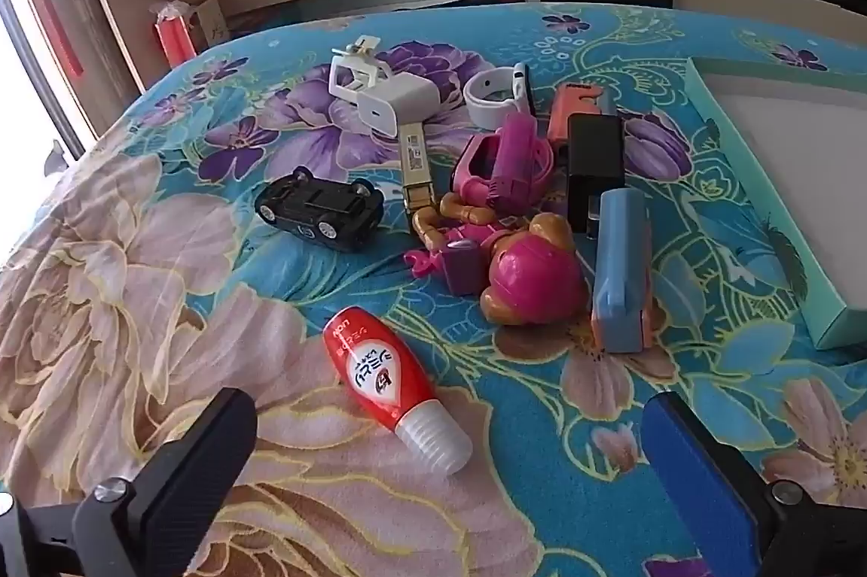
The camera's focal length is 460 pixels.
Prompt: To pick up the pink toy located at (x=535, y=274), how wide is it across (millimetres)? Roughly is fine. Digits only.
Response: 35

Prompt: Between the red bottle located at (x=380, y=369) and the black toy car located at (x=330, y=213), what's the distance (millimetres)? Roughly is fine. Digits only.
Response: 89

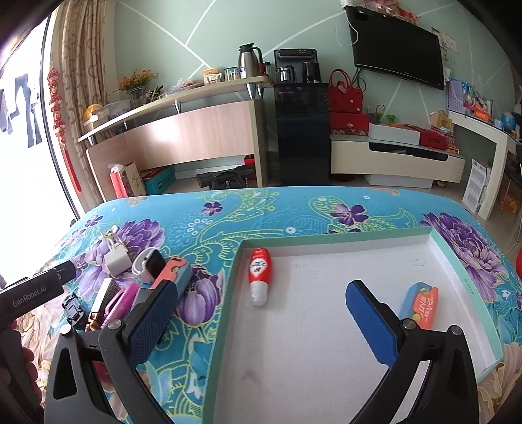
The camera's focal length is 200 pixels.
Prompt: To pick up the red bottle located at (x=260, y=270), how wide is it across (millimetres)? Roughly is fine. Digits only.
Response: 23

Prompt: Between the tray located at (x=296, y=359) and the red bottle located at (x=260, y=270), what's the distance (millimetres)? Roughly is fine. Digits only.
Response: 106

